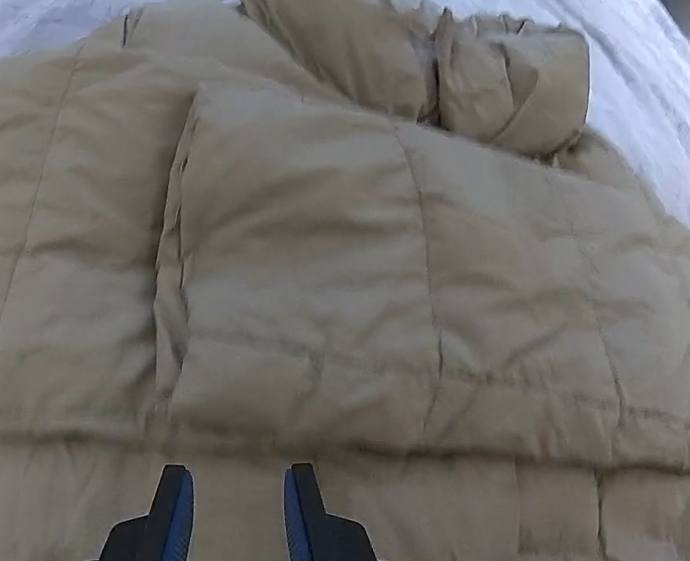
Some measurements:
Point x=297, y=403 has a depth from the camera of 6.4 in.
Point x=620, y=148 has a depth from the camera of 15.5 in.
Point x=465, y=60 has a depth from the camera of 10.3 in.
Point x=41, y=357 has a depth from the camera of 5.5 in.
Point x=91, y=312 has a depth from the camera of 5.9 in.
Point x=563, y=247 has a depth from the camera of 9.0 in.
